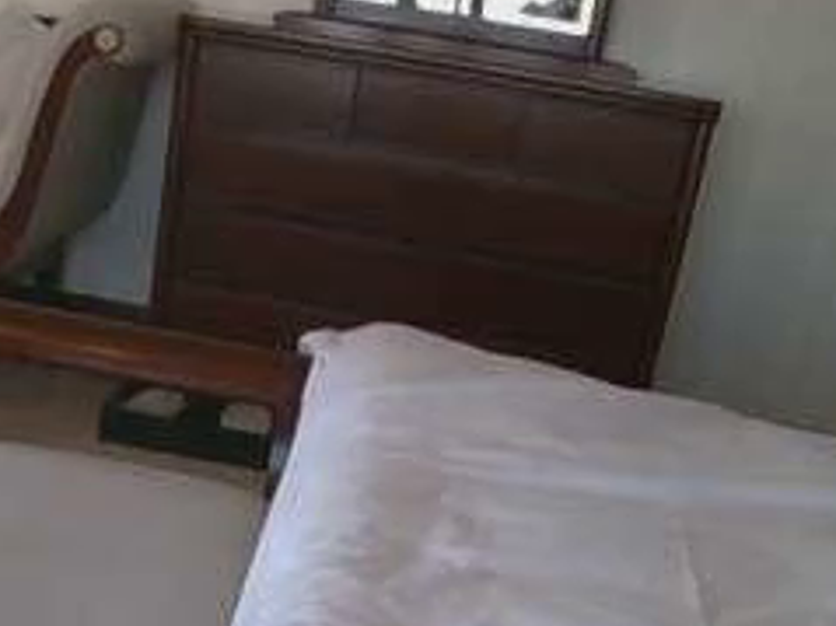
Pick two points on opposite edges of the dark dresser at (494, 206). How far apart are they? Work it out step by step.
True span ≈ 112.5 cm
Edges: (174, 170), (685, 228)
Span in the image = √((685 − 174)² + (228 − 170)²) = 514 px
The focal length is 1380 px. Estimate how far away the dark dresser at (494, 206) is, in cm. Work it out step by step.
Distance from the camera = focal length × true span ÷ span in the image = 1380 × 112.5 ÷ 514 = 302.0 cm
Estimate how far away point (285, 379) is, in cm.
163.5
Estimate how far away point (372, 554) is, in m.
1.078
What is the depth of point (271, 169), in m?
3.051
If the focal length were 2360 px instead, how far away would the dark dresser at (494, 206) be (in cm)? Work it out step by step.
Distance from the camera = focal length × true span ÷ span in the image = 2360 × 112.5 ÷ 514 = 516.5 cm
